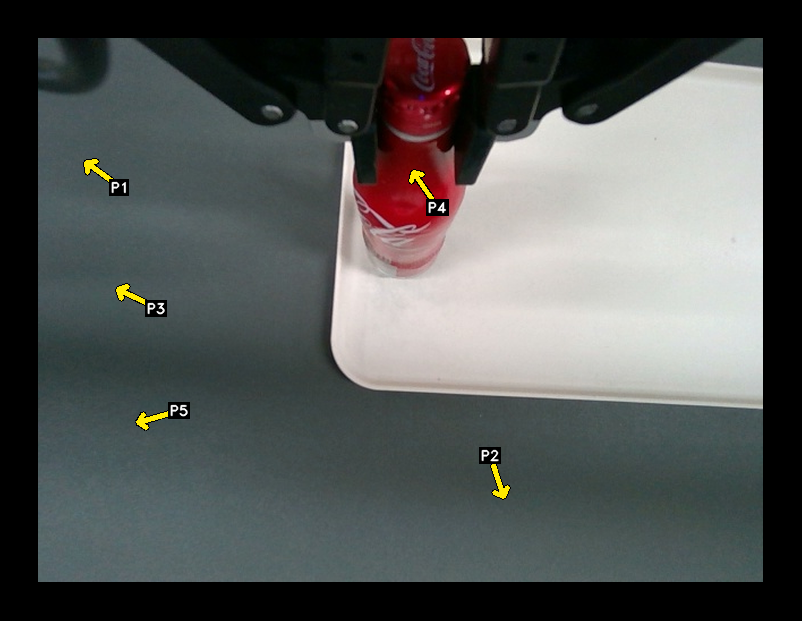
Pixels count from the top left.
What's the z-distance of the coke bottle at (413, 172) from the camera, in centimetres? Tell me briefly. 14.9cm.
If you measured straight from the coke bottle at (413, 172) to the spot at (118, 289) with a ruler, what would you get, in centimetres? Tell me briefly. Estimated: 25.4cm.
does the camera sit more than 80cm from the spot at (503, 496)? no
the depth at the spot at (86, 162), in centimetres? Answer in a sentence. I'd estimate 30.8cm.
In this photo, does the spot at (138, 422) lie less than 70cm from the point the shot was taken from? yes
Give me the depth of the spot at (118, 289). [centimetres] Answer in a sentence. Its depth is about 30.3cm.
